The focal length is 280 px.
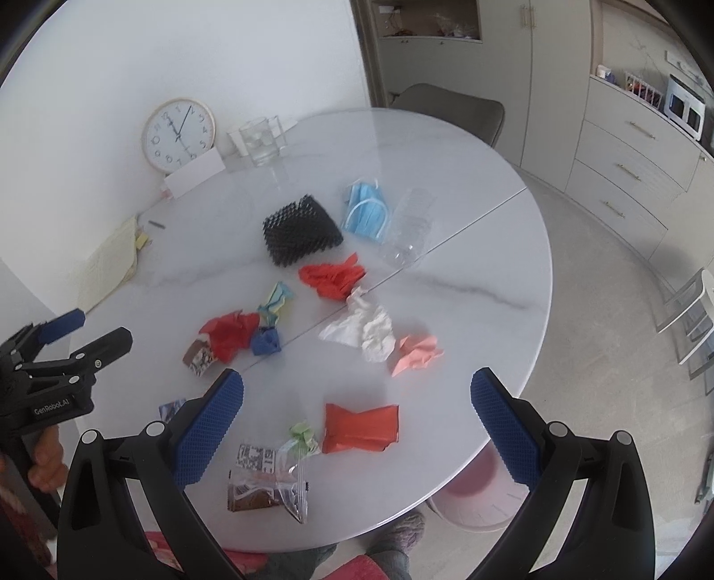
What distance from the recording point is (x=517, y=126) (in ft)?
4.681

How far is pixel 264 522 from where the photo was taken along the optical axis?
0.704ft

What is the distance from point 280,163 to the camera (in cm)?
65.2

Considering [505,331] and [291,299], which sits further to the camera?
[291,299]

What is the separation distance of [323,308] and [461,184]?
0.356 metres

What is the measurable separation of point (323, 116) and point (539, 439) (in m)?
1.057

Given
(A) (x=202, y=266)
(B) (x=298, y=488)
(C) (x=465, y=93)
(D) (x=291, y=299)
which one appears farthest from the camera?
(C) (x=465, y=93)

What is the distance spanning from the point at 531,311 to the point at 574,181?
1772mm

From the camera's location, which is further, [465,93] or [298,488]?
[465,93]

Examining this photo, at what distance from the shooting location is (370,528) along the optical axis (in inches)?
7.98

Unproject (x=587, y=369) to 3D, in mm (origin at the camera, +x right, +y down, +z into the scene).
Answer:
(1014, 328, 852)

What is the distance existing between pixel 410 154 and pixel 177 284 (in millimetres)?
575

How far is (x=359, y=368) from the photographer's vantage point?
309 millimetres

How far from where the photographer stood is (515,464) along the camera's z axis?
66mm

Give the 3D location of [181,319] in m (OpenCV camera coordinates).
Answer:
(-0.299, 0.043, 0.403)

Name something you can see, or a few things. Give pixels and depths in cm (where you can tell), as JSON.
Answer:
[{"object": "pink bin", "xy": [479, 499]}, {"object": "round white worktop", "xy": [469, 276], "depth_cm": 35.4}, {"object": "clock", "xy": [178, 136], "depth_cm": 62.6}, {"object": "pink crumple", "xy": [417, 352], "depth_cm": 28.1}, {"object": "blue face mask", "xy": [367, 211], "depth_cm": 41.4}, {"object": "orange-red packet", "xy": [360, 428], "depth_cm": 24.8}]

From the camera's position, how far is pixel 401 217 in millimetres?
364

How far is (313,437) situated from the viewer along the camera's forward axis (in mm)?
271
